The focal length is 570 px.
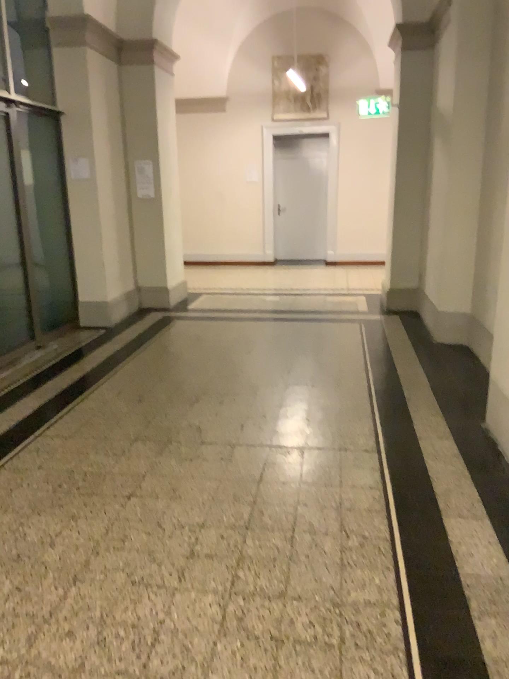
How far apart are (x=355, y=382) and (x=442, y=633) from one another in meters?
2.48

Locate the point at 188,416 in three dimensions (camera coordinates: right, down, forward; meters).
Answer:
(-0.42, 0.55, 3.68)

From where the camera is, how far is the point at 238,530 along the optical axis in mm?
2449

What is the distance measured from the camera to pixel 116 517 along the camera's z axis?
2557 millimetres

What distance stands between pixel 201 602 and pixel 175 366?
2.83 metres

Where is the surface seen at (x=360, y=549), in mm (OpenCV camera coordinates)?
(436, 882, 2303)

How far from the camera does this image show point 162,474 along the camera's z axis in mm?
2928

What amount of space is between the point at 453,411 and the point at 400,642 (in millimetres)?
2079

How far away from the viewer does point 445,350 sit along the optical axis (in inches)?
197

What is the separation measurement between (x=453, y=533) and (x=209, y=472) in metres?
1.21

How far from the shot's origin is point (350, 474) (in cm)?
290

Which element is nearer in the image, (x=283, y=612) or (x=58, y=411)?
(x=283, y=612)

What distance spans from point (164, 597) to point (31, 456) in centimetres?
146

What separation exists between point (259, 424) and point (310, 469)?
2.12 ft

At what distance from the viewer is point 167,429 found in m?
3.48

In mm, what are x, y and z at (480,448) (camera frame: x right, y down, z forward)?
(1268, 650, 3172)

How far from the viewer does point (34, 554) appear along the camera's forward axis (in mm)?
2309

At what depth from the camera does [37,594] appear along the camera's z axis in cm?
208

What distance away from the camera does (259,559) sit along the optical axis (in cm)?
226
